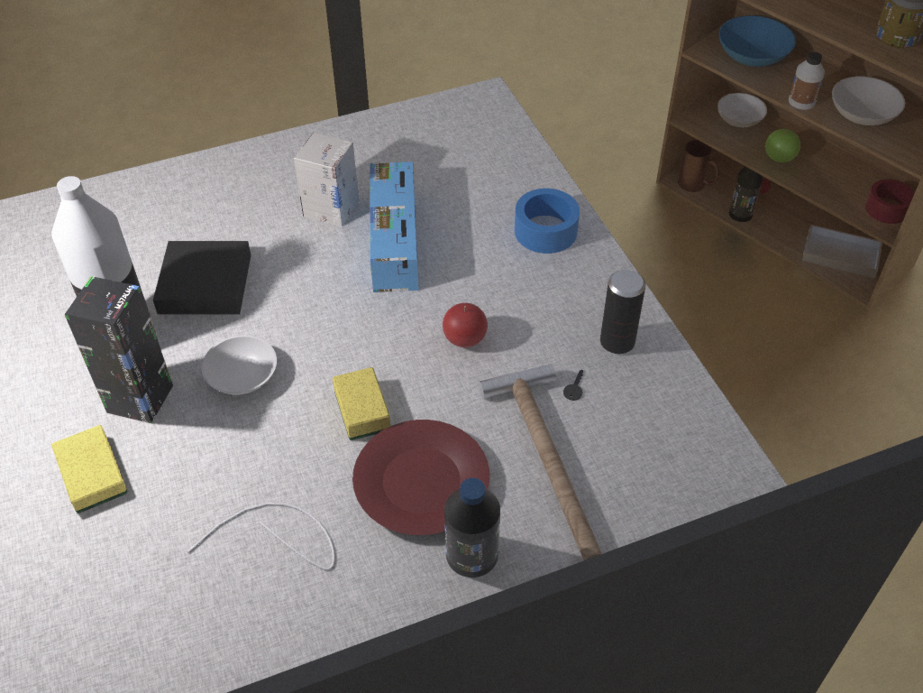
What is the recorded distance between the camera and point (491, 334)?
163.4 centimetres

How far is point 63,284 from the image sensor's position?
170.5 centimetres

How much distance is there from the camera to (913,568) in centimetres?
209.3

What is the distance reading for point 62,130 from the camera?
117.14 inches

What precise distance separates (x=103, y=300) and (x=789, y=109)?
161.3 centimetres

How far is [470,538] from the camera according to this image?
1294 mm

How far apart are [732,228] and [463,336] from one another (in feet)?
4.440

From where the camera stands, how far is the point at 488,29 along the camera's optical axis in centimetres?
328.0

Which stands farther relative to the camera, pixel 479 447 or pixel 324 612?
pixel 479 447

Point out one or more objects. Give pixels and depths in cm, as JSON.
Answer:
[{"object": "box", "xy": [393, 227], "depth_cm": 168.4}, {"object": "key", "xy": [574, 389], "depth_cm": 156.1}]

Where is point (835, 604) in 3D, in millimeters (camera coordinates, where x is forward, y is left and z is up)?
(1309, -456, -314)

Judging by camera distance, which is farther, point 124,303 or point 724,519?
point 124,303

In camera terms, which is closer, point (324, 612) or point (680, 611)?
point (680, 611)

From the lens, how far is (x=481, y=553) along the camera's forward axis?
1327 mm

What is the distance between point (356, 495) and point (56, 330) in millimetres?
571

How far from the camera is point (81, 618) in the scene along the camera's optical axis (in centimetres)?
133.6

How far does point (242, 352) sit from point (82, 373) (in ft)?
0.775

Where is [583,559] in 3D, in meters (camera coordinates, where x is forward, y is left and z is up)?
(1.371, -0.156, -0.271)
